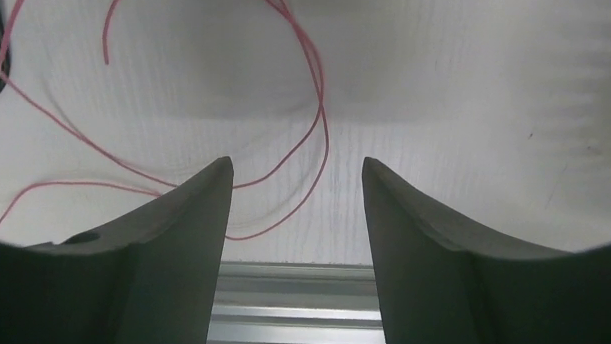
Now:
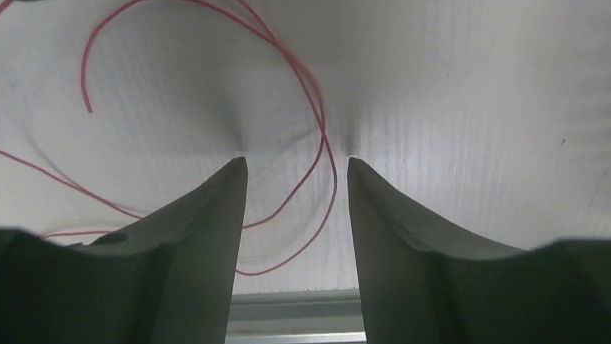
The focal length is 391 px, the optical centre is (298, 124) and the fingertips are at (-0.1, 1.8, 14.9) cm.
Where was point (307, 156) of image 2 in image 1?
[302, 127]
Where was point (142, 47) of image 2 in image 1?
[165, 7]
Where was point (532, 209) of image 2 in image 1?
[499, 198]
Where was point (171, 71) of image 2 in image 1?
[187, 33]
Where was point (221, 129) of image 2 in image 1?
[224, 93]
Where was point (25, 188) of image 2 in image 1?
[31, 131]
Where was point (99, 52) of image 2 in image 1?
[124, 7]
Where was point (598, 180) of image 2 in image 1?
[557, 176]
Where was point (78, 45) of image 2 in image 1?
out of view
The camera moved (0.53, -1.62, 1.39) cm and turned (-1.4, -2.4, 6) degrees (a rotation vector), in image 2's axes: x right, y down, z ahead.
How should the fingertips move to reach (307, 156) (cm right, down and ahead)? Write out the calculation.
In image 1: (302, 127)
Lens distortion: small
Without the rotation = (302, 127) rotated by (1.4, 2.4, -6) degrees = (318, 116)
Disparity in y = 116 − 156 = -40 px
Pixels from centre = 116 − 124 = -8 px
Depth = (focal length × move down − pixels from centre × move ahead) / disparity = (391 × (-1.62) − (-8) × 1.39) / (-40) = (-633.42 − (-11.12)) / (-40) = -622.3 / (-40) = 15.6 cm
Right of the camera = (x − centre x) × depth / focal length = (307 − 298) × 15.6 / 391 = 0.4 cm
Down from the camera = (y − centre y) × depth / focal length = (156 − 124) × 15.6 / 391 = 1.3 cm
From the fingertips = (right, down, depth) − fingertips = (0.4, 1.3, 15.6) − (-0.1, 1.8, 14.9) = (0.5, -0.5, 0.7) cm
Would the fingertips close on that exact spot? maybe
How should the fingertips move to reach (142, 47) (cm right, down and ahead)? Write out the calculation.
In image 1: (165, 7)
Lens distortion: small
Without the rotation = (165, 7) rotated by (1.4, 2.4, -6) degrees = (170, 12)
Disparity in y = 12 − 47 = -35 px
Pixels from centre = 12 − 124 = -112 px
Depth = (focal length × move down − pixels from centre × move ahead) / disparity = (391 × (-1.62) − (-112) × 1.39) / (-35) = (-633.42 − (-155.68)) / (-35) = -477.74 / (-35) = 13.6 cm
Right of the camera = (x − centre x) × depth / focal length = (142 − 298) × 13.6 / 391 = -5.4 cm
Down from the camera = (y − centre y) × depth / focal length = (47 − 124) × 13.6 / 391 = -2.7 cm
From the fingertips = (right, down, depth) − fingertips = (-5.4, -2.7, 13.6) − (-0.1, 1.8, 14.9) = (-5.3, -4.5, -1.3) cm
Would the fingertips close on that exact spot? no
